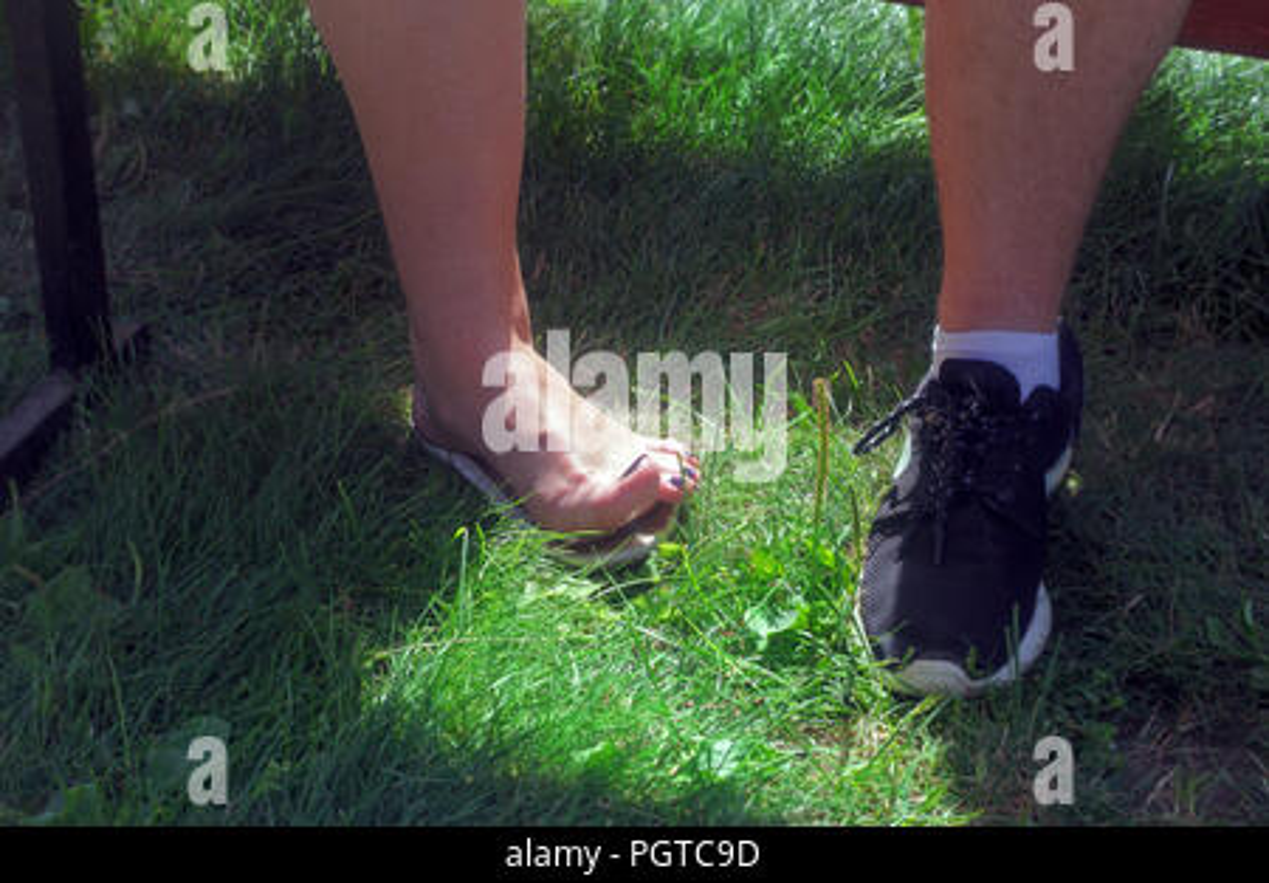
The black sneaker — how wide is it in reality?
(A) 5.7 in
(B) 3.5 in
(B) 3.5 in
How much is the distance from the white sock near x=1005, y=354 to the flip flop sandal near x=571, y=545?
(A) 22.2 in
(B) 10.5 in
(B) 10.5 in
